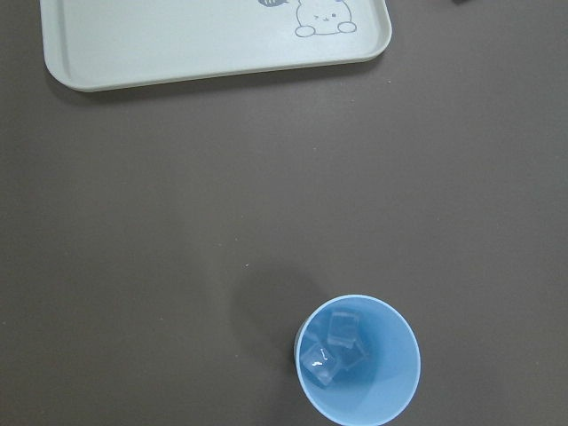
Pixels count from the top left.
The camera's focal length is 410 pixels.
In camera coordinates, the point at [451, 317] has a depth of 343 millimeters.
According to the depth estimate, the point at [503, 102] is 395 millimeters from the camera.
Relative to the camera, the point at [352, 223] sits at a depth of 352 millimeters.
